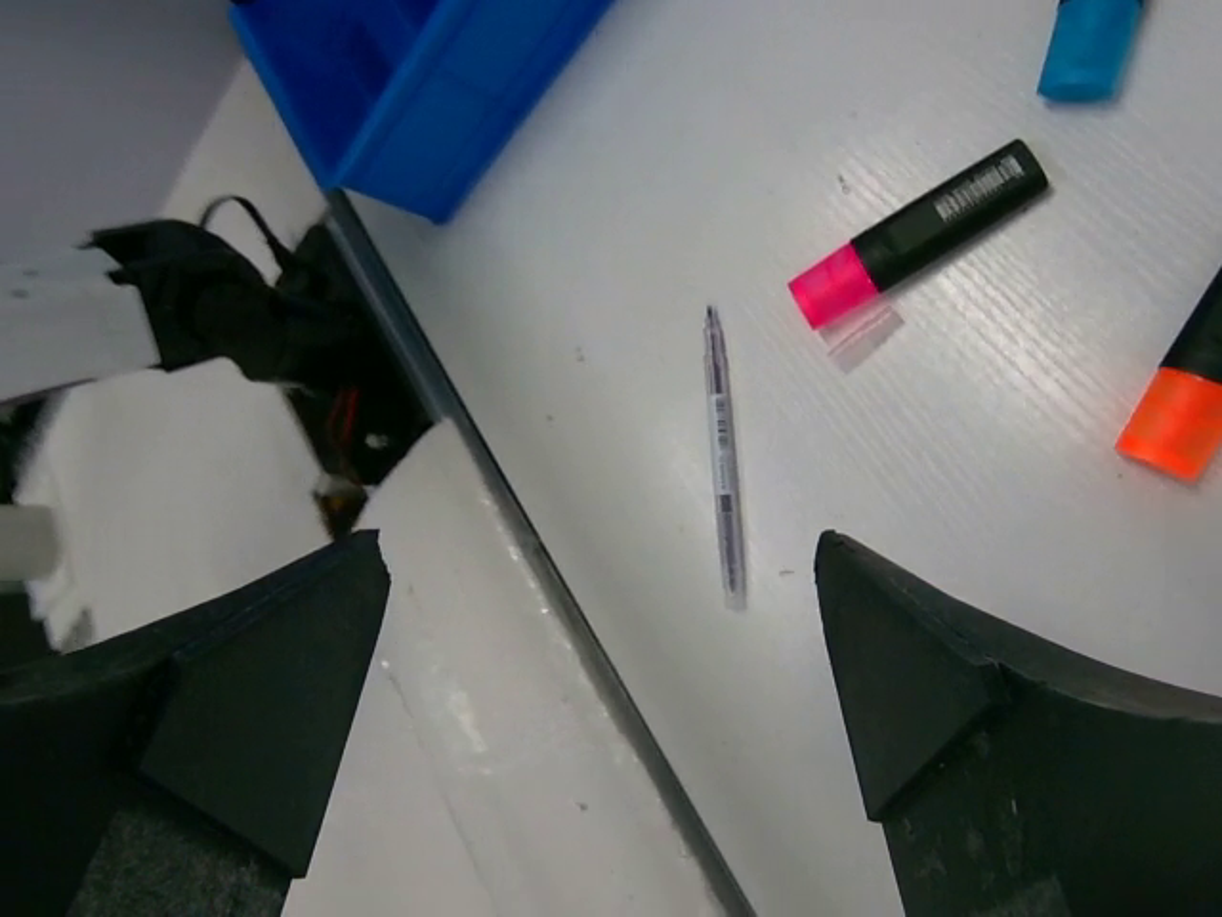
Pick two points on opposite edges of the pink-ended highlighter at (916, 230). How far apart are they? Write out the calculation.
True size ≈ 2.5 cm
Endpoints: (903, 208), (934, 260)
Size in pixels = √((934 - 903)² + (260 - 208)²) = 61 px
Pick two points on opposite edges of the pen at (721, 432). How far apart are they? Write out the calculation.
True size ≈ 14.7 cm
Endpoints: (711, 306), (736, 611)
Size in pixels = √((736 - 711)² + (611 - 306)²) = 306 px
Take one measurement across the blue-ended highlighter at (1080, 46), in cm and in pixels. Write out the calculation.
True size ≈ 2.7 cm
Endpoints: (1052, 39), (1128, 58)
Size in pixels = √((1128 - 1052)² + (58 - 39)²) = 78 px
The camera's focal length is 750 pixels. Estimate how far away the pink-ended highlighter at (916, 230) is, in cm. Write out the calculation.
Distance from the camera = focal length · true size / size in pixels = 750 · 2.5 / 61 = 30.7 cm
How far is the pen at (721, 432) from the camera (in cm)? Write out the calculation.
Distance from the camera = focal length · true size / size in pixels = 750 · 14.7 / 306 = 36.0 cm
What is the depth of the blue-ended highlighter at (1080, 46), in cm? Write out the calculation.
Distance from the camera = focal length · true size / size in pixels = 750 · 2.7 / 78 = 26.0 cm
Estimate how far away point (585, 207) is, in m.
0.417
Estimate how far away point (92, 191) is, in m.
0.642
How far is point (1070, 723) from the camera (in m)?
0.063
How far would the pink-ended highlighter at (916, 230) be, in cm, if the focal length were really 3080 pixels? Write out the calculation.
Distance from the camera = focal length · true size / size in pixels = 3080 · 2.5 / 61 = 126.2 cm
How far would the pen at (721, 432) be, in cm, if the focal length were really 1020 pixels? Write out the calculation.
Distance from the camera = focal length · true size / size in pixels = 1020 · 14.7 / 306 = 49.0 cm
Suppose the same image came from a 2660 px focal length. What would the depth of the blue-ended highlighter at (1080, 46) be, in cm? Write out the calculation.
Distance from the camera = focal length · true size / size in pixels = 2660 · 2.7 / 78 = 92.1 cm
